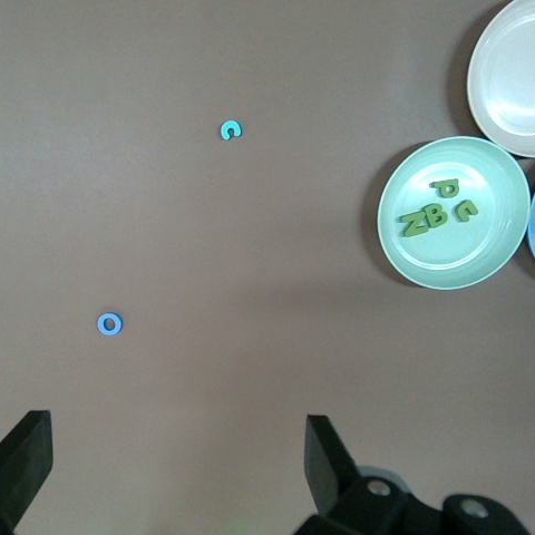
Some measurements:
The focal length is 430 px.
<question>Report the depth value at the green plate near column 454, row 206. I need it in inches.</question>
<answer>22.6 inches.</answer>
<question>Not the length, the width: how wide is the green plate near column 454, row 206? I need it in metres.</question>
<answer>0.196 metres.</answer>
